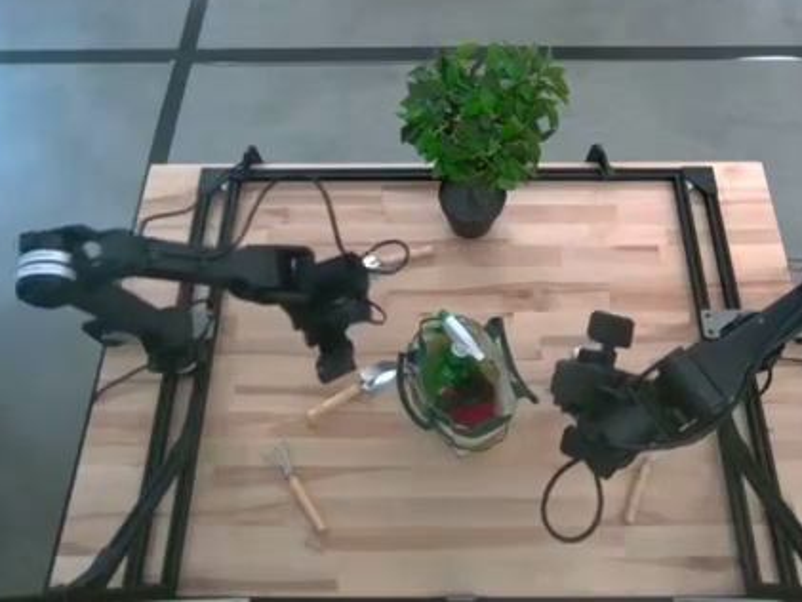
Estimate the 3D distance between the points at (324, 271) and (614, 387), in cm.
40.5
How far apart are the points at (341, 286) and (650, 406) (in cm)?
42.7
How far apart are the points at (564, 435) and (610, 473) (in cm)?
12.6
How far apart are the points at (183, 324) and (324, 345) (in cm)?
21.6
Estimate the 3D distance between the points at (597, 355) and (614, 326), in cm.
4.2
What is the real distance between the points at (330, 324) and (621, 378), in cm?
42.7
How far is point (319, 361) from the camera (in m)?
0.89
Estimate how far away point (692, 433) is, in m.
0.62
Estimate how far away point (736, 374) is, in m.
0.61
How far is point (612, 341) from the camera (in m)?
0.76
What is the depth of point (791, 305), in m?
0.62
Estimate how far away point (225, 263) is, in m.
0.76
